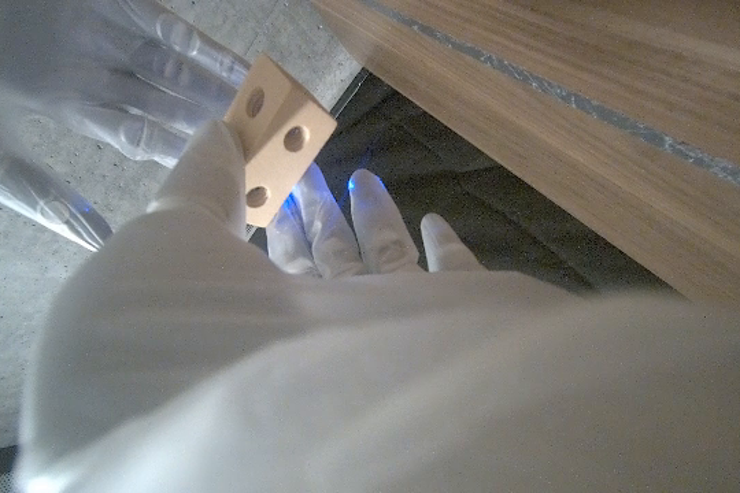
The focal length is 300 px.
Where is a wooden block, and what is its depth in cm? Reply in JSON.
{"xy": [281, 122], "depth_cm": 11.0}
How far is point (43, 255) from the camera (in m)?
0.658
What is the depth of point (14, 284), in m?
0.660
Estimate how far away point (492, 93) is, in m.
0.326
